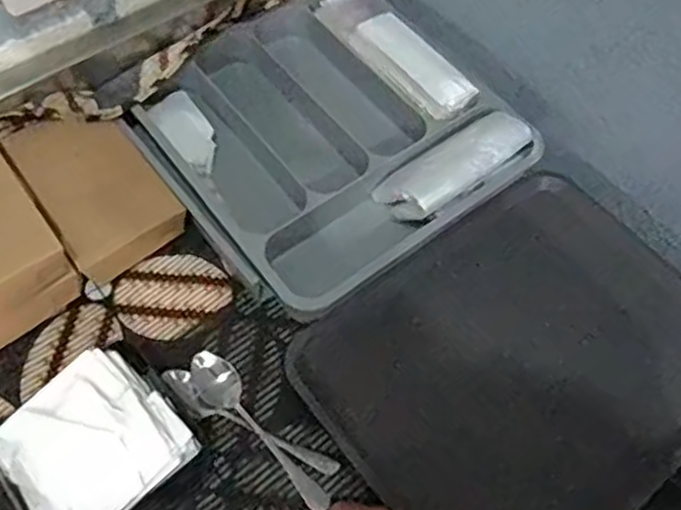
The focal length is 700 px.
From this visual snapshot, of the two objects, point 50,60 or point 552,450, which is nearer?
point 552,450

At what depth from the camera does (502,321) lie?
2.216ft

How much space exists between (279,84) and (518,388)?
42.0 centimetres

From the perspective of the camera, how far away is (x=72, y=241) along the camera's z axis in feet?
2.18

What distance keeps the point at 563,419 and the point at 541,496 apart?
0.07m

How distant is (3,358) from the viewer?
64.0 centimetres

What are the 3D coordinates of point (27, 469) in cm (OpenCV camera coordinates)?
(-22.8, 15.5, 52.2)

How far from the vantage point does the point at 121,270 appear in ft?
2.18

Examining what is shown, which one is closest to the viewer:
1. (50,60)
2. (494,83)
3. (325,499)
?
(325,499)

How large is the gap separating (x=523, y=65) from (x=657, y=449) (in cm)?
42.3

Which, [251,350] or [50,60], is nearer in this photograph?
[251,350]

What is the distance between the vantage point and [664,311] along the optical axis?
66.5cm

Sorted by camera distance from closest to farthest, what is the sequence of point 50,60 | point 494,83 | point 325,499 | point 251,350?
point 325,499 → point 251,350 → point 50,60 → point 494,83

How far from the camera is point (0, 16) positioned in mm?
639

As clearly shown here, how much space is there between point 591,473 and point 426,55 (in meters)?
0.43

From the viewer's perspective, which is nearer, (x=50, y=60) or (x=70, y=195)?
(x=70, y=195)

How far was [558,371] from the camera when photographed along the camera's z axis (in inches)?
25.80

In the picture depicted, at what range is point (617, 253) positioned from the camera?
27.01 inches

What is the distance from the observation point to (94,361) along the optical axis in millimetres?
532

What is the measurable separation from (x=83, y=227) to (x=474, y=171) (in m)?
0.38

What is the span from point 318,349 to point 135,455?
188 millimetres

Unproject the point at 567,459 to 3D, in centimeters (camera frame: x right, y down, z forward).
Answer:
(19.7, 17.6, 61.8)

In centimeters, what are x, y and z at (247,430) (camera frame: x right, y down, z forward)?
(-7.9, 14.7, 60.3)
